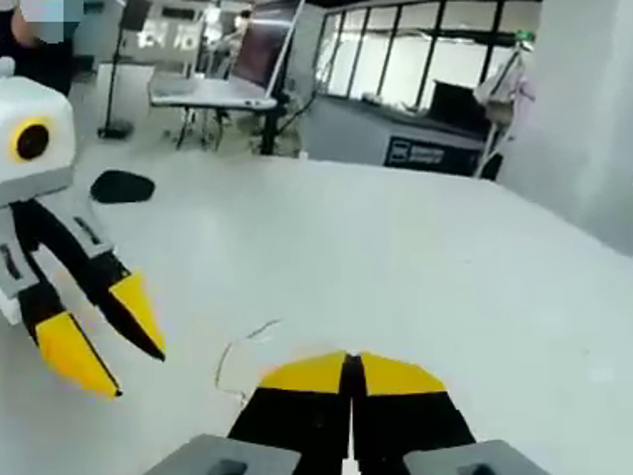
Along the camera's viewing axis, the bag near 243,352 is 0.280 m out.
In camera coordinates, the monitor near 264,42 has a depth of 0.739 m.
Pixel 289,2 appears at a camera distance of 0.661 m.
